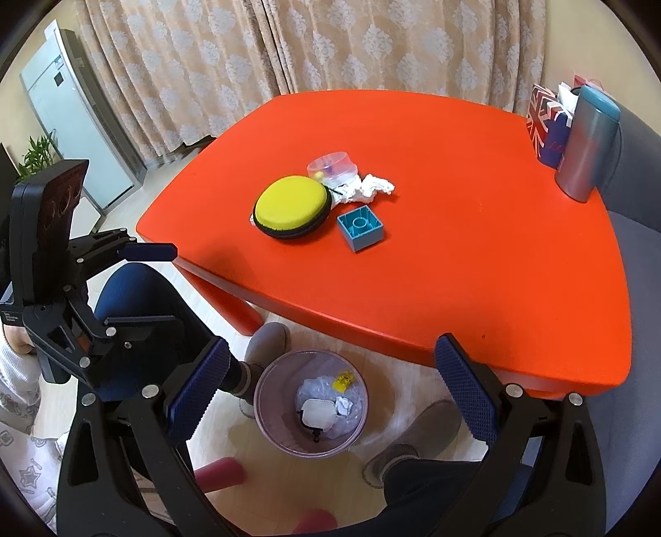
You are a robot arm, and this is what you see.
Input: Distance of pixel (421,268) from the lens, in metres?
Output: 0.211 metres.
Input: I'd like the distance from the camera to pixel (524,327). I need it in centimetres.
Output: 16.1 centimetres.
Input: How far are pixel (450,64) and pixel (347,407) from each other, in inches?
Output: 53.4 inches.
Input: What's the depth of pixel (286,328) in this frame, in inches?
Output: 27.7 inches.
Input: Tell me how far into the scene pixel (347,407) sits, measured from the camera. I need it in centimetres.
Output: 51.2 centimetres.
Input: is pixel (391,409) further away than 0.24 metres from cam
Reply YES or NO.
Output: YES.
